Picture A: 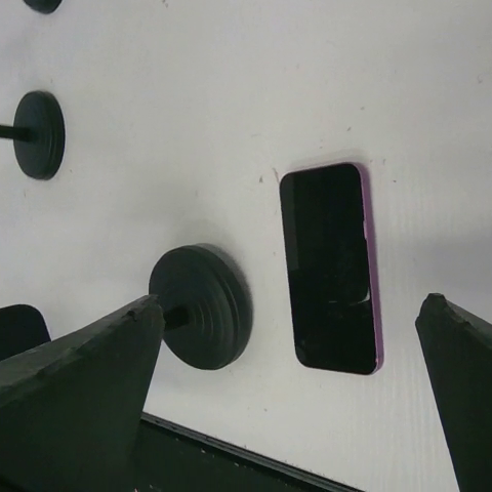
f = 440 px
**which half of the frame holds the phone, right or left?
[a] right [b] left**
[a]

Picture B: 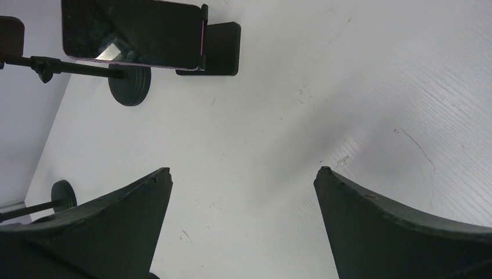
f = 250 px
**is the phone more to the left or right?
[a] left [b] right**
[a]

